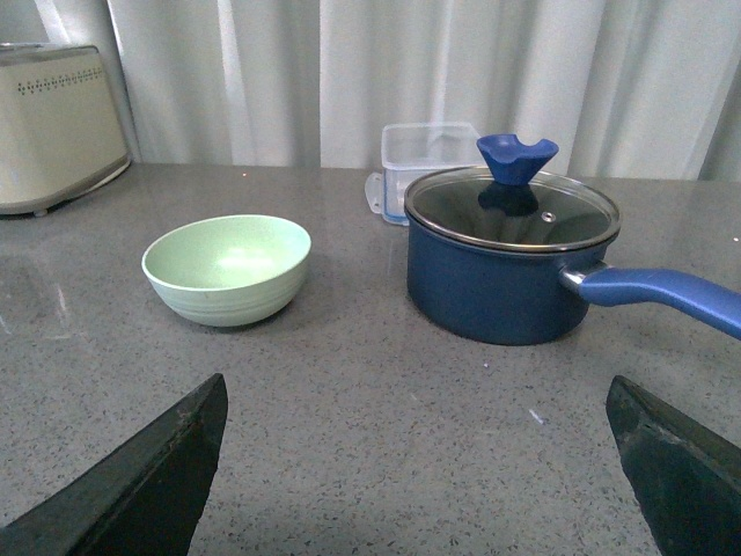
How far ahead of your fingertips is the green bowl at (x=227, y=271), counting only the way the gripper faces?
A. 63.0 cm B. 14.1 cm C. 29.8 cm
C
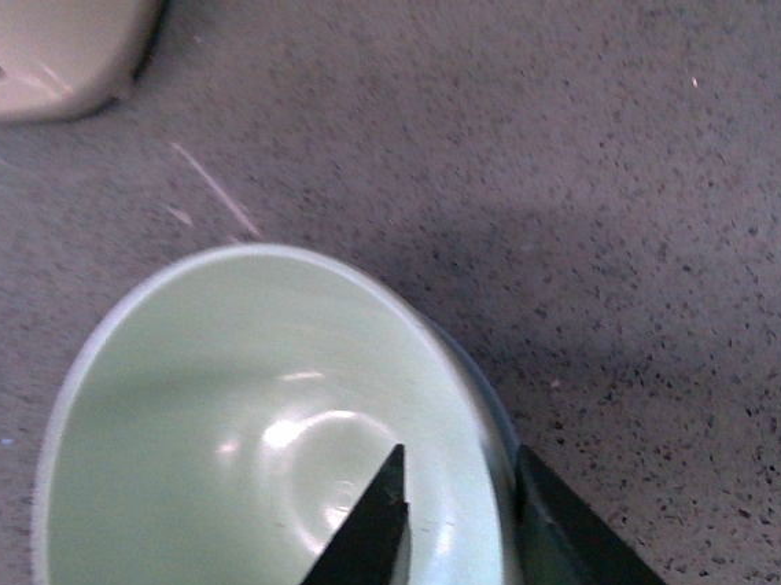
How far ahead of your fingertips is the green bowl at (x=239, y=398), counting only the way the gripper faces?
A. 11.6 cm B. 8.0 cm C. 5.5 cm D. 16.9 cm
C
